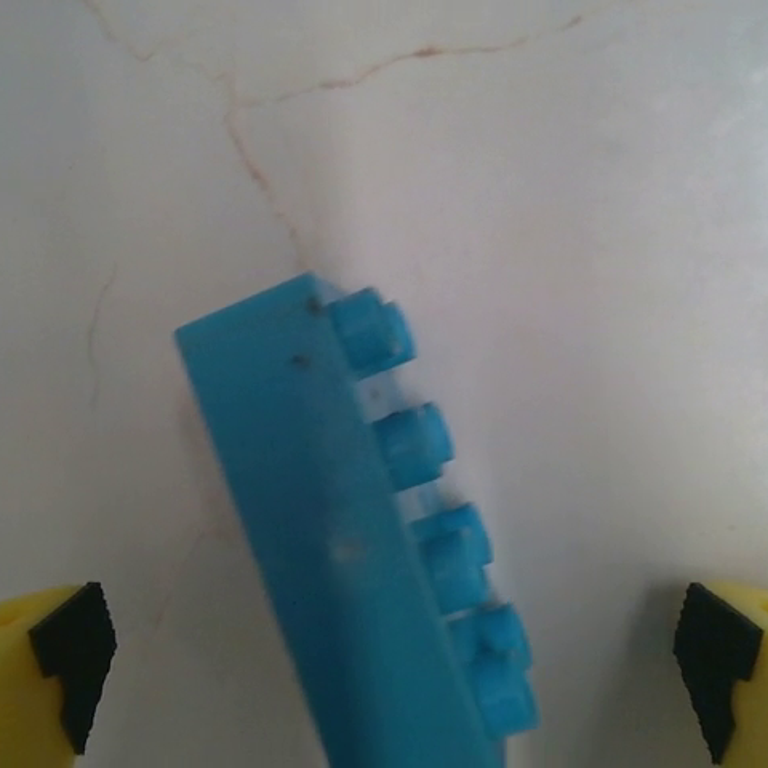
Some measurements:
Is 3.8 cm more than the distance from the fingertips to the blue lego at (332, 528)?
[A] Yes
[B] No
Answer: A
